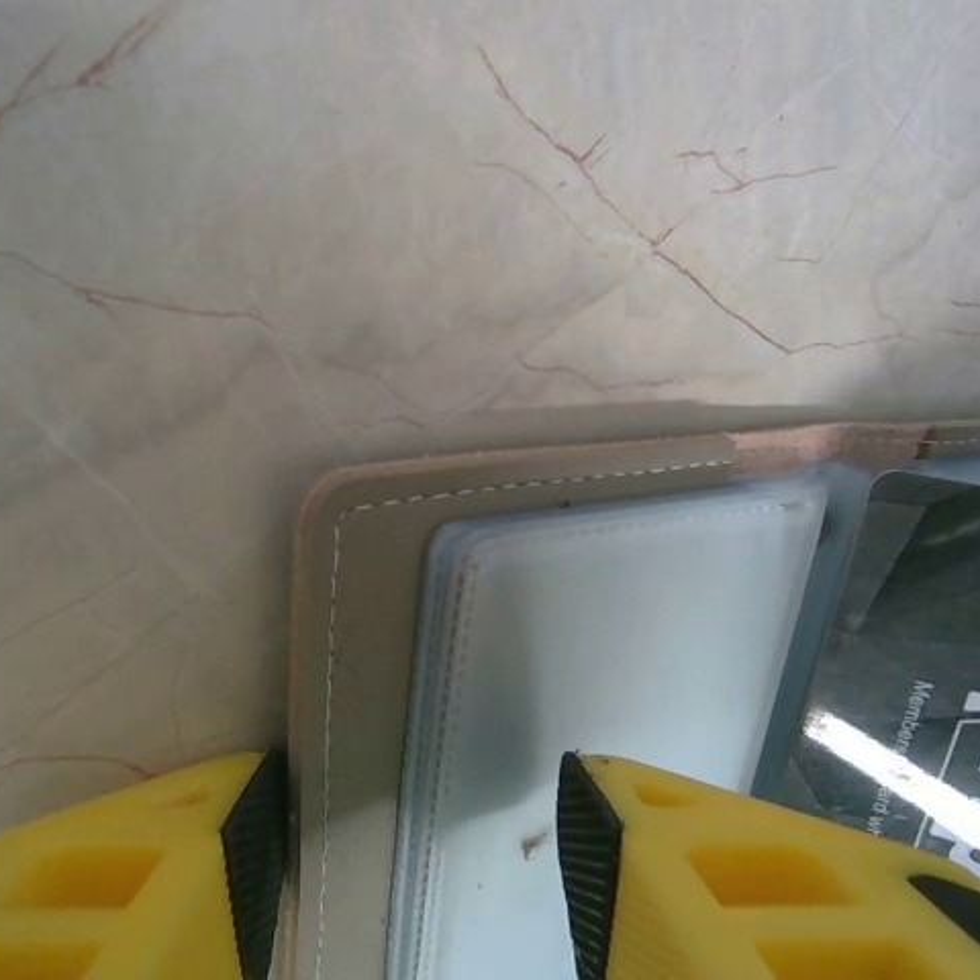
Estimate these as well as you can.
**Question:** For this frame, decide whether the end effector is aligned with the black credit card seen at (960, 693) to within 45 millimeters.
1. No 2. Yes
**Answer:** 1

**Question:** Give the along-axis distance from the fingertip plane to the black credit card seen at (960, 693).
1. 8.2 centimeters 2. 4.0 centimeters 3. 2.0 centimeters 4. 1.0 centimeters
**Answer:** 3

